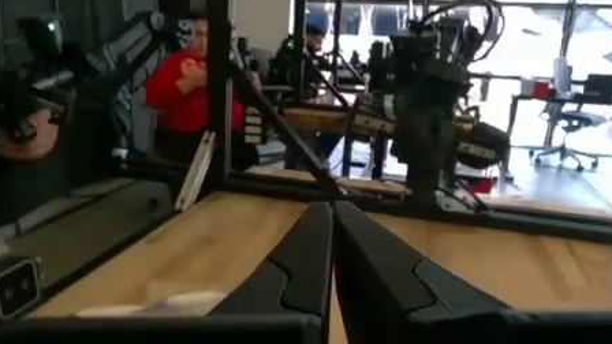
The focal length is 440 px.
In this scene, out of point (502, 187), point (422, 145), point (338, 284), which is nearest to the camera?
point (338, 284)

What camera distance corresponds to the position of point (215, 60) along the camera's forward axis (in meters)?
0.749

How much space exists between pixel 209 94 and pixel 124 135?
8.91 inches

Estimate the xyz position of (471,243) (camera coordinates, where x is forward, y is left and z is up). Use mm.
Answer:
(645, -238, -102)

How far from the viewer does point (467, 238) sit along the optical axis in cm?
66.0

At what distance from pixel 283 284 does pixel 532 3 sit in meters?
4.715

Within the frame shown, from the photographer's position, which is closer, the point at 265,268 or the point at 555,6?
the point at 265,268

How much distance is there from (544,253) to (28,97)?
75.2cm

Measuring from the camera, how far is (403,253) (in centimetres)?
7.8

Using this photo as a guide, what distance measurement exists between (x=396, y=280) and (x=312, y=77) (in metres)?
2.154

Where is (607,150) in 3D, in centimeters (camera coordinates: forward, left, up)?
(386.9, -262.1, 18.6)

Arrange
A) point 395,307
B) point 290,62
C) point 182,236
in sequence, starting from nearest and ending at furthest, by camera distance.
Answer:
point 395,307 < point 182,236 < point 290,62

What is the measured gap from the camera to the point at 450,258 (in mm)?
594

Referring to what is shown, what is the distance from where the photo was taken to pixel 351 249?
86 millimetres

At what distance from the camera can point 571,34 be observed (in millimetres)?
3983

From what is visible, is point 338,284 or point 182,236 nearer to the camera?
point 338,284

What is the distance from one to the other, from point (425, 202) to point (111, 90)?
60.0cm

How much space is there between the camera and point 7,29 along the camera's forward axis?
213.3 cm

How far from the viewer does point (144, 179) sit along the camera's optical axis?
0.854 meters

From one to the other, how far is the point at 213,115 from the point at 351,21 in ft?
12.974

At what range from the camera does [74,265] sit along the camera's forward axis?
0.522m

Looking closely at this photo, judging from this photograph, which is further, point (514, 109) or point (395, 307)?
point (514, 109)

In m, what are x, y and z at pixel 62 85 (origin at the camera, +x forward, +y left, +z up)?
(0.693, 0.391, 0.139)
